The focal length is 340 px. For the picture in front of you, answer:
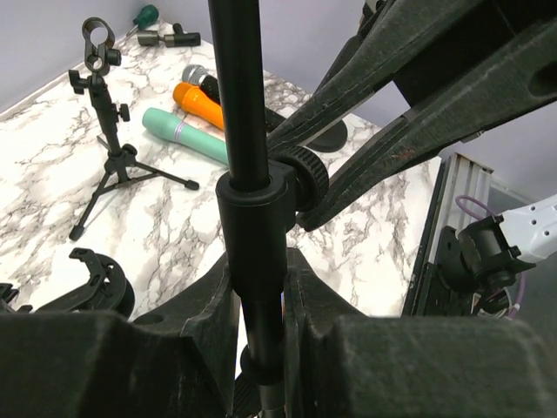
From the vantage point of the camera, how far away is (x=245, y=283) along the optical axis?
10.1 cm

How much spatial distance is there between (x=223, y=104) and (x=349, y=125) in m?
0.677

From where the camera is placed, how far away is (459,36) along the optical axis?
120 millimetres

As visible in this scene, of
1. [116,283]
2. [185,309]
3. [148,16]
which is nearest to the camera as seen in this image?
[185,309]

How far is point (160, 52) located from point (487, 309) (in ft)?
2.582

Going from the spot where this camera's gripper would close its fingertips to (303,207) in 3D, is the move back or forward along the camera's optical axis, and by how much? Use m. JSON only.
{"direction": "back", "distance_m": 0.036}

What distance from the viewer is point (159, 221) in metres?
0.512

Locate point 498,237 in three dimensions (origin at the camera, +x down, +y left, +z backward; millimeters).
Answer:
(31, -282, -438)

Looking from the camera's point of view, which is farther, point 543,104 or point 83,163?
point 83,163

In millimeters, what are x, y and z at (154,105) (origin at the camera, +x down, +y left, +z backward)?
(-200, 235, -632)

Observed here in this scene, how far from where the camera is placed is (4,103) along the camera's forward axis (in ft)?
1.836

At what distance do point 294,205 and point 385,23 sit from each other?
0.189 ft

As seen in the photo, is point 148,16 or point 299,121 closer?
point 299,121

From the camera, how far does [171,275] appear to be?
0.473m

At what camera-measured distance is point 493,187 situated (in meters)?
0.708

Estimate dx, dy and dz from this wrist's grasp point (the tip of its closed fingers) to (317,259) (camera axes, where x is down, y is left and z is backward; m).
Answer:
(0.053, -0.063, -0.385)

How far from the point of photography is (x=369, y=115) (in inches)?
29.59

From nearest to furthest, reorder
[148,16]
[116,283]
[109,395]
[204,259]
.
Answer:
[109,395], [116,283], [204,259], [148,16]

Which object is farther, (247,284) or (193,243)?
(193,243)

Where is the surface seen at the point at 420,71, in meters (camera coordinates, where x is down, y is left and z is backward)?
(-0.058, -0.057, -0.139)

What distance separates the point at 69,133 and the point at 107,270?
38.0 centimetres

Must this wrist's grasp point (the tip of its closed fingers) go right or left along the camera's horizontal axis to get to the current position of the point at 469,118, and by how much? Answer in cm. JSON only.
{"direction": "right", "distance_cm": 6.0}

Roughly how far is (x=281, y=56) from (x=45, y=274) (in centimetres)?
60.4

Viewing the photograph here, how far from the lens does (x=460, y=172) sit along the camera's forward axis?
711 mm

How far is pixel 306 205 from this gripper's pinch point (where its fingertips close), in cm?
4.5

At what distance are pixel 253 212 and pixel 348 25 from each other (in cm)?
66.3

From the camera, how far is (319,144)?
0.653 m
